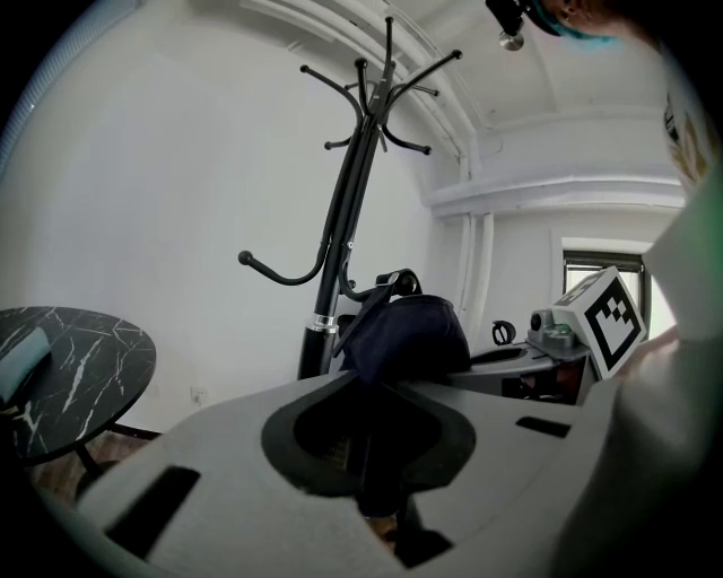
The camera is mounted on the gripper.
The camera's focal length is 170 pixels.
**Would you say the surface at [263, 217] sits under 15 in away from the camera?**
no

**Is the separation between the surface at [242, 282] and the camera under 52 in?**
yes

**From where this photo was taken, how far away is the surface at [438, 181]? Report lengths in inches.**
63 in

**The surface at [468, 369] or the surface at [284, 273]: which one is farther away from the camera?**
the surface at [284, 273]

